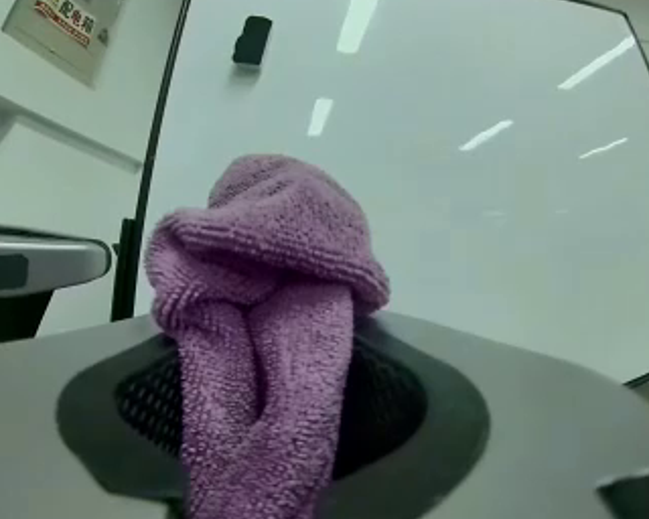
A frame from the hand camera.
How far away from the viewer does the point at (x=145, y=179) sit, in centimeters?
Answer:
48.2 cm from the camera.
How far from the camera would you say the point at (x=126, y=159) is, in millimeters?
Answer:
Somewhere near 1182 mm.
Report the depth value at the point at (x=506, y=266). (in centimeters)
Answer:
About 51.7 cm.
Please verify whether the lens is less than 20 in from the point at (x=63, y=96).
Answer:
No.
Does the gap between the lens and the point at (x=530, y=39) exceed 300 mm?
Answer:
Yes.
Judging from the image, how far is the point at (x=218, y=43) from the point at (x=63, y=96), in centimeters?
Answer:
Looks like 78.7 cm.
